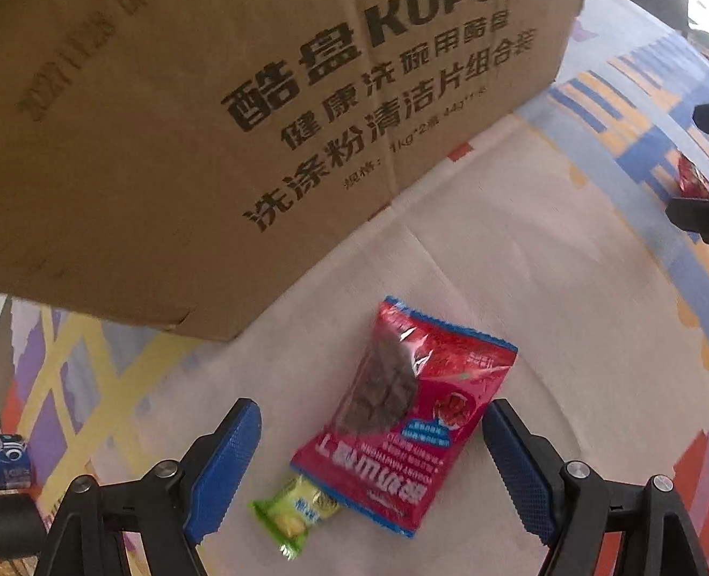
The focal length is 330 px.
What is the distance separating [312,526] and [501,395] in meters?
0.10

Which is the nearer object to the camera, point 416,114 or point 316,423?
point 416,114

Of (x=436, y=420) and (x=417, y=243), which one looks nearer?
(x=436, y=420)

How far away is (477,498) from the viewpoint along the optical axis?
103 mm

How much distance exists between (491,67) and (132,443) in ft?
0.86

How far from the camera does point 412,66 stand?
0.08 meters

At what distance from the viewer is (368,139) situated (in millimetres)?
97

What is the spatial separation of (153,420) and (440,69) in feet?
0.69

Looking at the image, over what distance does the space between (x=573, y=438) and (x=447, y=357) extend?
6.5 centimetres

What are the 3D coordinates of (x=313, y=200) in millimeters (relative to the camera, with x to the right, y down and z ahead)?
(-14, -29, 105)

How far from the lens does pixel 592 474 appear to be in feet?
0.19

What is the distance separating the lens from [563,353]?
0.358 ft

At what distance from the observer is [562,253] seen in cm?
11.9

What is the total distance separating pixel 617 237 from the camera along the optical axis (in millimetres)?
113

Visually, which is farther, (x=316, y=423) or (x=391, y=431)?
(x=316, y=423)

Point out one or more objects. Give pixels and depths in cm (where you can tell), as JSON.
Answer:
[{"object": "small green candy", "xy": [295, 514], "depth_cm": 10.4}, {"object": "dark mug", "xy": [11, 525]}, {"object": "brown cardboard box", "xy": [204, 111], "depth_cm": 5.5}, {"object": "pink-red snack packet", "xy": [408, 417], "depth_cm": 10.5}]

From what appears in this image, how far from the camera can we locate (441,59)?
8.2 cm

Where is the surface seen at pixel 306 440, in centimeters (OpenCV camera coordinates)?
(-2.1, 6.3, 12.6)
